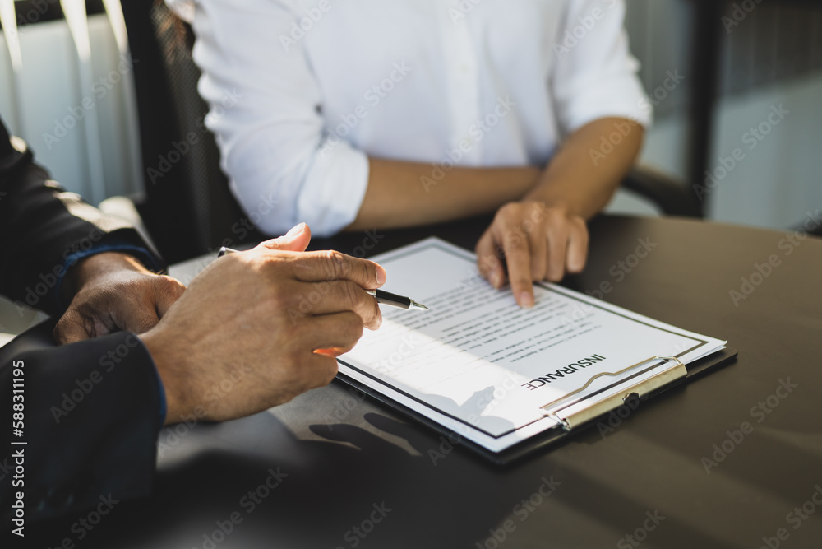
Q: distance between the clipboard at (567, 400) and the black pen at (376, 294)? ~14.8 cm
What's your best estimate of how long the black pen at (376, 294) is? ~14.6 cm
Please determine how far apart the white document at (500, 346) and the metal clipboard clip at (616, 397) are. ~9.9 cm
